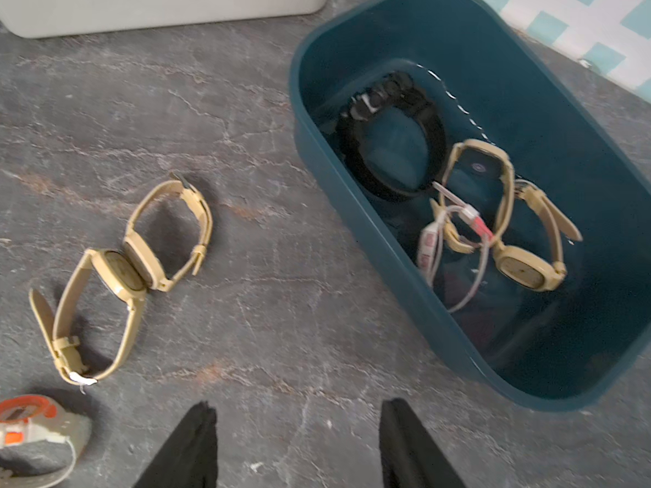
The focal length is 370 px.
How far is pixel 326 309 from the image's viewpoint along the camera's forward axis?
24.9 centimetres

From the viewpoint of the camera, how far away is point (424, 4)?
26.9 centimetres

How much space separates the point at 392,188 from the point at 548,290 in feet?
0.44

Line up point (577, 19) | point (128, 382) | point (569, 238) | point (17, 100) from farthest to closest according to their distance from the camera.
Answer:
point (577, 19) → point (569, 238) → point (17, 100) → point (128, 382)

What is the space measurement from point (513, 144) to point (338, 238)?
0.509ft

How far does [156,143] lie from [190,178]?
3.5cm

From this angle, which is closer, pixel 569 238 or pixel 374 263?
pixel 374 263

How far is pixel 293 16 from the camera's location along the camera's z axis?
30.5 centimetres

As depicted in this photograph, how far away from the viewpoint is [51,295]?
0.705ft

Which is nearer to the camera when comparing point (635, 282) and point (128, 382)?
point (128, 382)

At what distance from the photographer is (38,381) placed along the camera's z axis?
0.20 m

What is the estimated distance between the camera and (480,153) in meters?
0.27

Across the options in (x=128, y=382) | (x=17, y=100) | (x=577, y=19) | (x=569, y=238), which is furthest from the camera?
(x=577, y=19)

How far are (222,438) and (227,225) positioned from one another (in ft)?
0.40

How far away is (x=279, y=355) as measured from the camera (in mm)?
235

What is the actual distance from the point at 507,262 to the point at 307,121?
164 millimetres

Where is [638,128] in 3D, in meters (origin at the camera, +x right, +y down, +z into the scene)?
(0.277, -0.097, 0.350)

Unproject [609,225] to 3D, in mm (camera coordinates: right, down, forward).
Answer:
(191, -13, 268)

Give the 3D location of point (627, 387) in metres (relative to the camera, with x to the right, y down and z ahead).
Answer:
(0.207, 0.091, 0.280)

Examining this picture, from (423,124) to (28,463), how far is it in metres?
0.32

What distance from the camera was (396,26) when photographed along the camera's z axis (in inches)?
10.75

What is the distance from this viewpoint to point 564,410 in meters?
0.19

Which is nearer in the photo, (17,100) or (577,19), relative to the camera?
(17,100)
